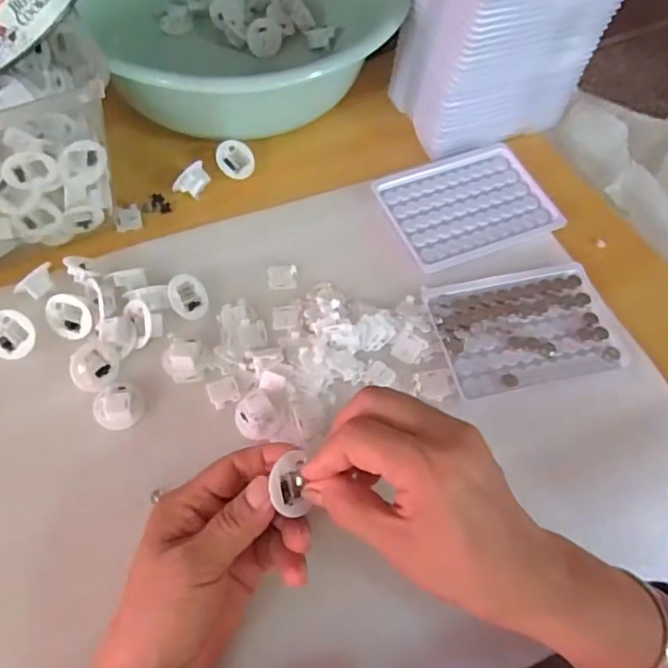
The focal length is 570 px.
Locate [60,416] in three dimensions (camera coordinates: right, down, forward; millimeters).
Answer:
(-183, 56, 370)

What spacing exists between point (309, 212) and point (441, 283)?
4.67 inches

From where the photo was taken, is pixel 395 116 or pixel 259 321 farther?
pixel 395 116

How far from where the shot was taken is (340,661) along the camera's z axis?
1.050 feet

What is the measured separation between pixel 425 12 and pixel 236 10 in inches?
8.61

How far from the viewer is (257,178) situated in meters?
0.489

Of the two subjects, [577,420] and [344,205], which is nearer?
[577,420]

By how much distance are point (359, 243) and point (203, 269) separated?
0.123 metres

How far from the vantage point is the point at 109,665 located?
0.255 m

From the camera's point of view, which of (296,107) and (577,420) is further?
(296,107)

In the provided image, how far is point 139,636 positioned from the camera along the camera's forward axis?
0.837ft

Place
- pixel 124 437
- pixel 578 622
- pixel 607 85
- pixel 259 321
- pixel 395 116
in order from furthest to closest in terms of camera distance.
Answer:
pixel 607 85
pixel 395 116
pixel 259 321
pixel 124 437
pixel 578 622

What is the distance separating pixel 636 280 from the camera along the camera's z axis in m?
0.479

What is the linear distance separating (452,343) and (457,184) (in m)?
0.156

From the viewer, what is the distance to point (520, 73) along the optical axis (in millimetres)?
485

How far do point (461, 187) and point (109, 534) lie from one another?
37.6cm

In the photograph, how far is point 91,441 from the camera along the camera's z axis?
0.364m

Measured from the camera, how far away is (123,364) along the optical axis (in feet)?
1.255

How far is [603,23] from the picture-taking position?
1.546 feet

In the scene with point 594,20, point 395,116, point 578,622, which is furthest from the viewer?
point 395,116

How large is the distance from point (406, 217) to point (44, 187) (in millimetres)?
265

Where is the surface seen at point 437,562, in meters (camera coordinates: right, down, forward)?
(0.044, 0.100, 0.249)

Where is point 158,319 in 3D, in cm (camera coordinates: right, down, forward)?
(-12.3, -1.0, 39.2)
